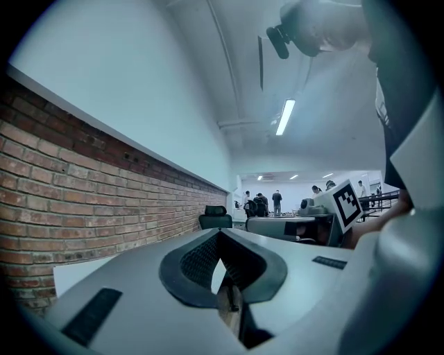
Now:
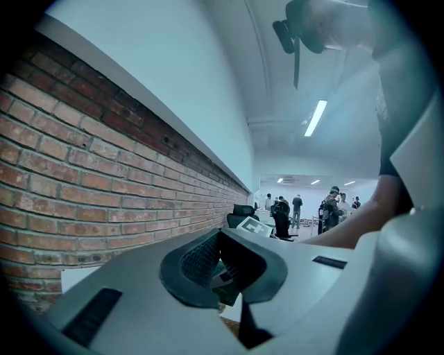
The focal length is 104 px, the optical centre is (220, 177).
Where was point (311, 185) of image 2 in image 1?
[290, 180]
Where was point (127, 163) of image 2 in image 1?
[96, 180]
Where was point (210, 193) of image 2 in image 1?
[177, 198]
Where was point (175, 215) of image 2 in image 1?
[140, 219]
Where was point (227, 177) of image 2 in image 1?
[197, 181]
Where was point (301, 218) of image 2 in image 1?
[282, 212]
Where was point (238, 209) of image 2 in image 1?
[211, 210]
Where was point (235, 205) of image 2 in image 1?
[207, 206]
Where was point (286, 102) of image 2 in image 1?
[256, 104]
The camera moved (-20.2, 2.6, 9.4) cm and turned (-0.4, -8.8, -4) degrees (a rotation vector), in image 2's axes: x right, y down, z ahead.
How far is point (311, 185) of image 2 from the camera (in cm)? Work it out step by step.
Match in image 1: (290, 180)
Lens distortion: too large to triangulate
Estimated depth ~ 397.8 cm
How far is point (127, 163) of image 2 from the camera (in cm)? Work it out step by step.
Match in image 1: (96, 180)
Lens distortion: too large to triangulate
Estimated depth ~ 34.6 cm
